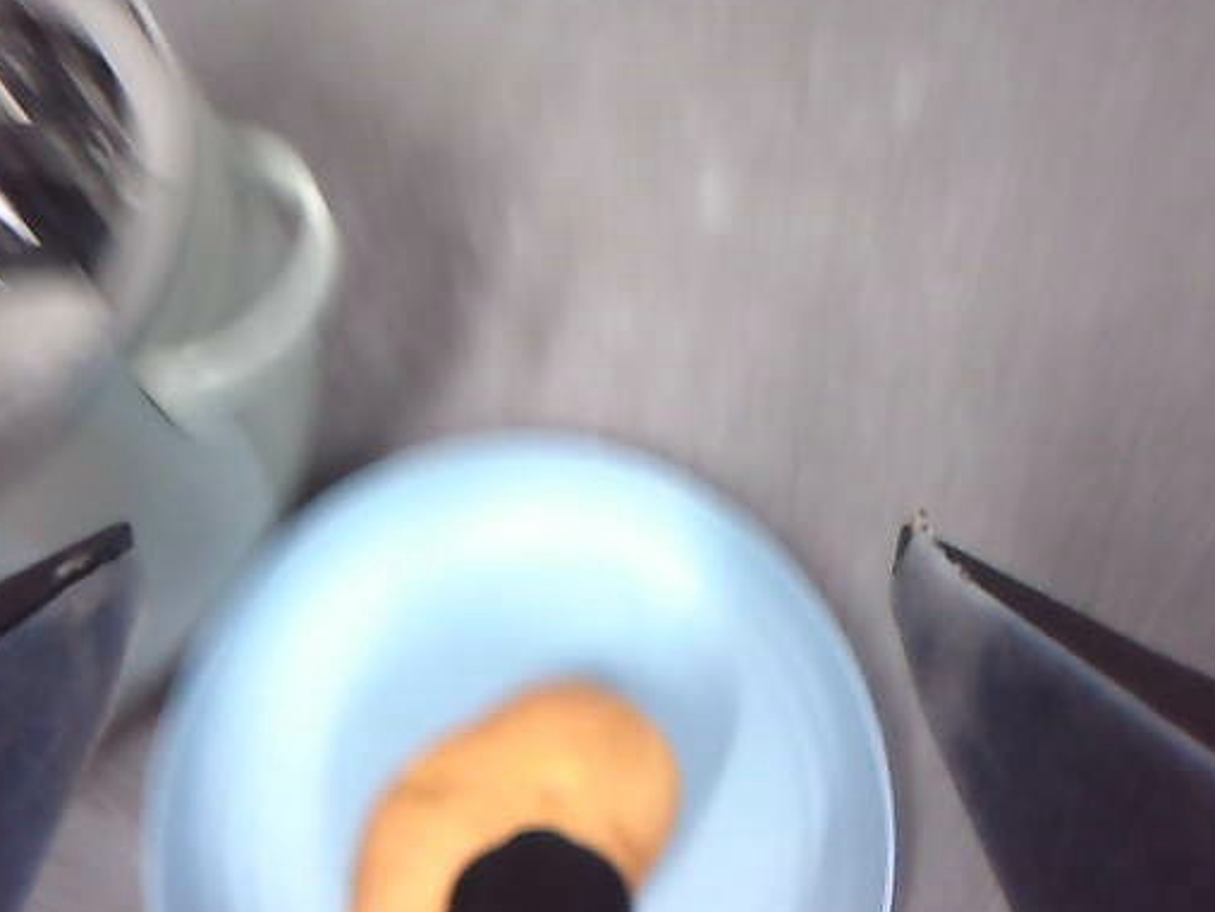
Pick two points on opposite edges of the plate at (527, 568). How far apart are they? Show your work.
Actual size ≈ 19.2 cm
Edges: (182, 678), (864, 678)
Size in the image = 864 − 182 = 682 px
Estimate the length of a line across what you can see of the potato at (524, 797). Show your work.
Actual size ≈ 7.7 cm
Edges: (366, 829), (676, 767)
Size in the image = √((676 − 366)² + (829 − 767)²) = 316 px
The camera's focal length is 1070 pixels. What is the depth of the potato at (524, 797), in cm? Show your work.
Depth = focal length × actual size / size in the image = 1070 × 7.7 / 316 = 26.1 cm
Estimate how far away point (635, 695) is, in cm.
31.6
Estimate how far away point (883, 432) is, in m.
0.35
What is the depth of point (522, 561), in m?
0.34
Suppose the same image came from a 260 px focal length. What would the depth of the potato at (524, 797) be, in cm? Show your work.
Depth = focal length × actual size / size in the image = 260 × 7.7 / 316 = 6.3 cm
